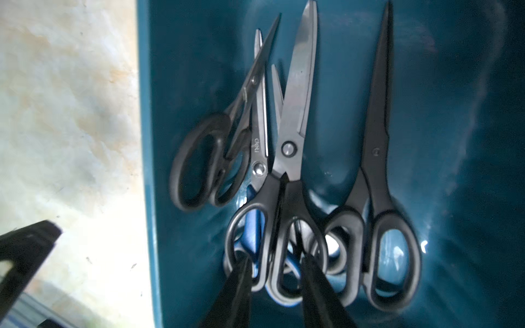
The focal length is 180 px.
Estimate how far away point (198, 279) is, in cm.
11.3
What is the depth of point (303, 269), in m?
0.09
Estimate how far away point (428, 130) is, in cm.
10.5
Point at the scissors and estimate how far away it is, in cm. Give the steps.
Pixel: (216, 126)
Edge pixels: (186, 210), (269, 55)
Span in the image = sqrt((269 - 186)^2 + (210 - 55)^2) = 176 px
Physical span ≈ 9.6 cm
Distance = focal length * physical span / span in the image = 180 * 9.6 / 176 = 9.8 cm
